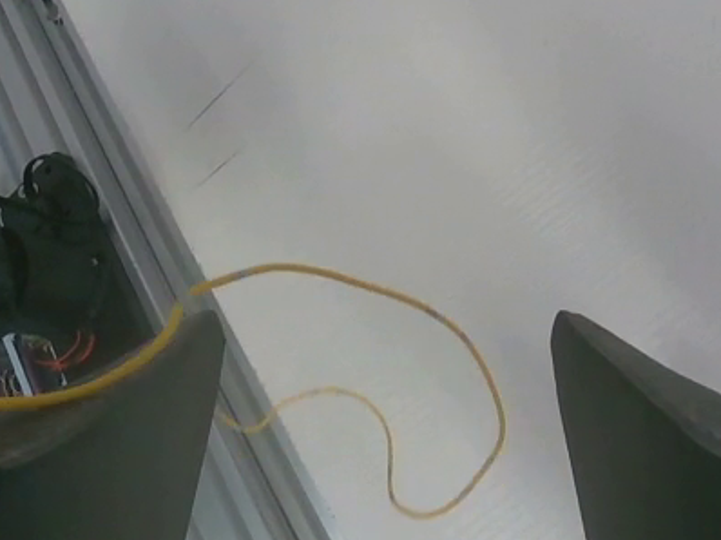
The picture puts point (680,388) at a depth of 10 centimetres.
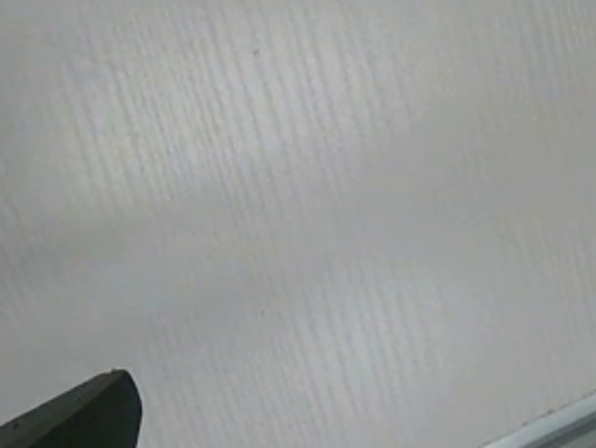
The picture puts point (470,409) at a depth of 31 centimetres.
